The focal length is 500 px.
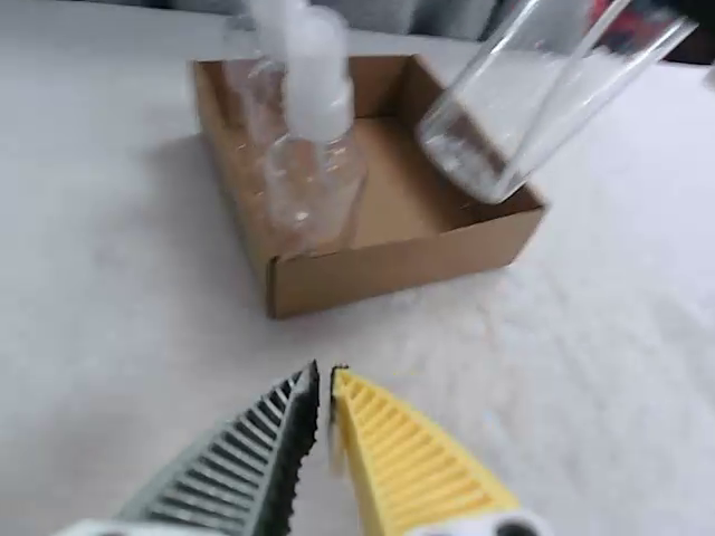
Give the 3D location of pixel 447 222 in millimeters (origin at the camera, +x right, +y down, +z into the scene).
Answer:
(55, -29, 310)

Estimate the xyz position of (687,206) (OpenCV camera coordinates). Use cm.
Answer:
(23.5, -4.5, 36.0)

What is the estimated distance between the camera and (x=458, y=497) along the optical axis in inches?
3.26

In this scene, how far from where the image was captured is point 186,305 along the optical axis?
0.812ft

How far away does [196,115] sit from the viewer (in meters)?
0.33

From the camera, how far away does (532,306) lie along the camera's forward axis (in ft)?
0.92

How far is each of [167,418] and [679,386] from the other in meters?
0.26

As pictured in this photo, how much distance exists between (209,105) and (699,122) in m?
0.41

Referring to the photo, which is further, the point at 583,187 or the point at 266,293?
the point at 583,187

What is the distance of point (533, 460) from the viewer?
22.8 cm

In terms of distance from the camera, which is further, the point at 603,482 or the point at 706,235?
the point at 706,235

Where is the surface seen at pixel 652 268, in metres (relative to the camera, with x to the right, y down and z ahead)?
(0.183, -0.001, 0.314)

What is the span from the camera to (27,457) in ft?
0.65

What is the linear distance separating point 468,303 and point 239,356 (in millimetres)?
124

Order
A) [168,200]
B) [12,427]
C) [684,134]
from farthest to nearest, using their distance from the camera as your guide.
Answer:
[684,134] > [168,200] > [12,427]

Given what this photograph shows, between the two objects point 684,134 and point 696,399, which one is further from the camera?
point 684,134

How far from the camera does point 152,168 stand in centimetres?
29.7

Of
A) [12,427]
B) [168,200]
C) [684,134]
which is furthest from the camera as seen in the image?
[684,134]

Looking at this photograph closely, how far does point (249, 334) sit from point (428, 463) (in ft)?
0.54

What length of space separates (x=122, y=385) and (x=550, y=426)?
0.20 meters

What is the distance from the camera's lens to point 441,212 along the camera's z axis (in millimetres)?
314

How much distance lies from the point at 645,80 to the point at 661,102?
32 millimetres

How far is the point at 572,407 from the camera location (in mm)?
248
